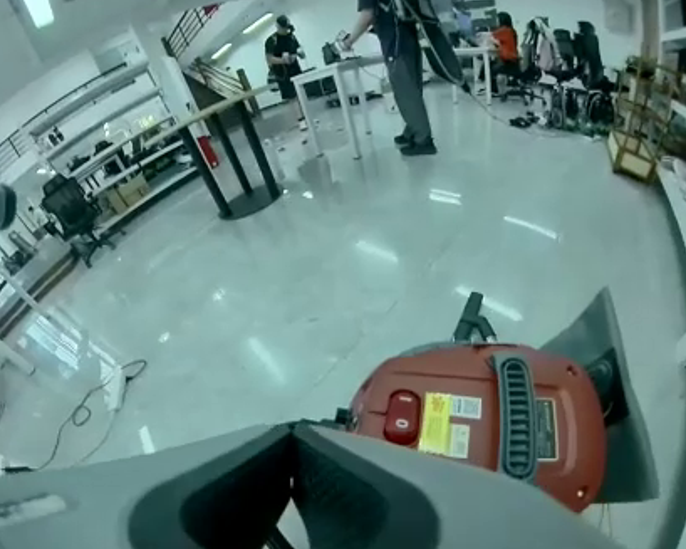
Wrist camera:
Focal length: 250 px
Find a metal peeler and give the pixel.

I don't see the metal peeler anywhere in the frame.

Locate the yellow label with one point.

x=441, y=420

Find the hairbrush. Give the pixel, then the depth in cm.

I can't tell, because I don't see any hairbrush.

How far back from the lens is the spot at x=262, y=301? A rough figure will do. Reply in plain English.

I'd say 104 cm.

